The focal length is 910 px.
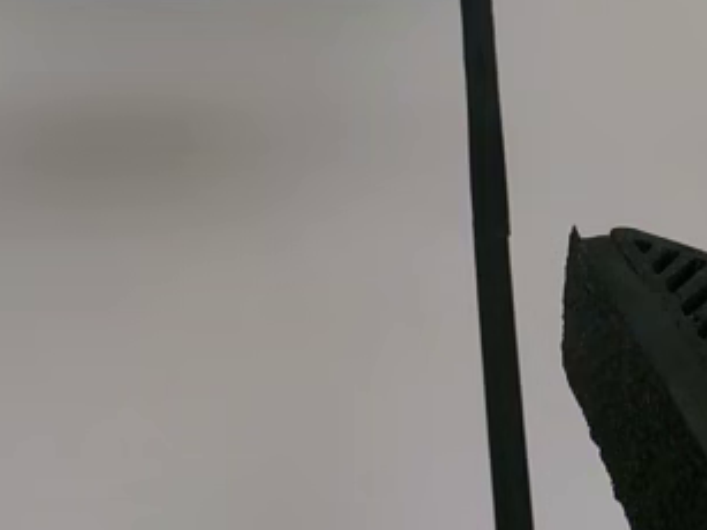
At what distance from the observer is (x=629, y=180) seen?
49.3cm

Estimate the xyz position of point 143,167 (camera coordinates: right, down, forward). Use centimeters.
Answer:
(-11.1, -5.2, 47.5)

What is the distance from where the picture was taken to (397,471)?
429mm

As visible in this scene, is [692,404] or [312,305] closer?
[692,404]

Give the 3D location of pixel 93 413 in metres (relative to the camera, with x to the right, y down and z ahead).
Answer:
(-0.122, 0.069, 0.428)

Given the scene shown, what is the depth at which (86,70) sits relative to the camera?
1.618 ft

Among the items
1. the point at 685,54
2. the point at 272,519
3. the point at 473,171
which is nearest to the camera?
the point at 272,519

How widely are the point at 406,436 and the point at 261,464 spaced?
0.227 ft

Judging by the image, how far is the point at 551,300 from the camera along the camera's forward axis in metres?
0.47

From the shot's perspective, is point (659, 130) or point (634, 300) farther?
point (659, 130)

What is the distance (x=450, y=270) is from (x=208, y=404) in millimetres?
138

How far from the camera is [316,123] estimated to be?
49.1 cm

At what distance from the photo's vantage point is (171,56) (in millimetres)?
500

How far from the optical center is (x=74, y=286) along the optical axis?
17.67 inches

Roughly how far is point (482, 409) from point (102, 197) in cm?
22.0

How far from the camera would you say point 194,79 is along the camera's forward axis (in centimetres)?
49.6

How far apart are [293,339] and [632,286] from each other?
353 mm

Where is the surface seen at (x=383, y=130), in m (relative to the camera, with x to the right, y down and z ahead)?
(0.016, -0.074, 0.492)

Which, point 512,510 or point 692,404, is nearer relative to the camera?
point 692,404

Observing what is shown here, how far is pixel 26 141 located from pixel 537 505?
0.32 meters

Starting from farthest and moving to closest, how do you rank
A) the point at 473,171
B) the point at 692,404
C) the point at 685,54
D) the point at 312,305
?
the point at 685,54 > the point at 473,171 > the point at 312,305 > the point at 692,404

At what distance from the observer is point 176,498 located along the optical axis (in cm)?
41.7

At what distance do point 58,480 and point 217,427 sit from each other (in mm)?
75
